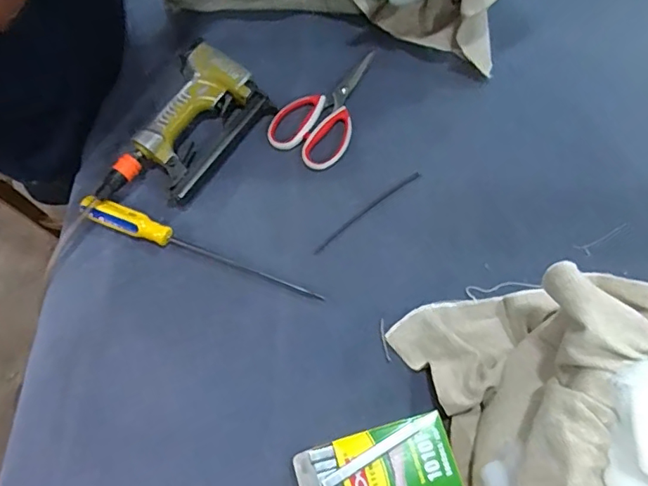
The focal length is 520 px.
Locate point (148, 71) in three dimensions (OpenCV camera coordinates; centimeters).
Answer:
(-24.0, -23.4, 70.6)

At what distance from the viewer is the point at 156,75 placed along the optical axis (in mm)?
702

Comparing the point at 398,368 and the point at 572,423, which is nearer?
the point at 572,423

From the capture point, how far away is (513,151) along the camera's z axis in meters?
0.651

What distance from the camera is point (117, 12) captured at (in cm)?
64.4

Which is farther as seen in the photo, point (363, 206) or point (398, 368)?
point (363, 206)

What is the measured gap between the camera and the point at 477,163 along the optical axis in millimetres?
644

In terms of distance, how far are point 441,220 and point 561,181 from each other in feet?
0.530

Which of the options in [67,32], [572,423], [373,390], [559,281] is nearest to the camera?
[572,423]

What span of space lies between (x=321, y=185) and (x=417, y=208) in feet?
0.396

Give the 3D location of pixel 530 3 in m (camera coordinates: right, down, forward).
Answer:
(0.281, -0.327, 0.704)

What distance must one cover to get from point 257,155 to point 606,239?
42.9 centimetres

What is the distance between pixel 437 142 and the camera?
0.649 meters

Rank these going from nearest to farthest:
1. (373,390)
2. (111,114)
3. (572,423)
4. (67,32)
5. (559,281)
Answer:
(572,423), (559,281), (373,390), (67,32), (111,114)

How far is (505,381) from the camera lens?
51.4cm

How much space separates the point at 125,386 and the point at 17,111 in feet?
1.079

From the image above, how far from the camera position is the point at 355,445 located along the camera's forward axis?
0.505 meters

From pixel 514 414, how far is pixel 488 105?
1.265ft

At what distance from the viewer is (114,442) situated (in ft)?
1.854

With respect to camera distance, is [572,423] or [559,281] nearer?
[572,423]

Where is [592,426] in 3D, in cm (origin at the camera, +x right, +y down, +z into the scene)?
(20.6, 14.1, 39.7)

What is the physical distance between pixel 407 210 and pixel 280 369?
0.793 ft

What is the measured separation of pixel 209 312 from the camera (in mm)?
592
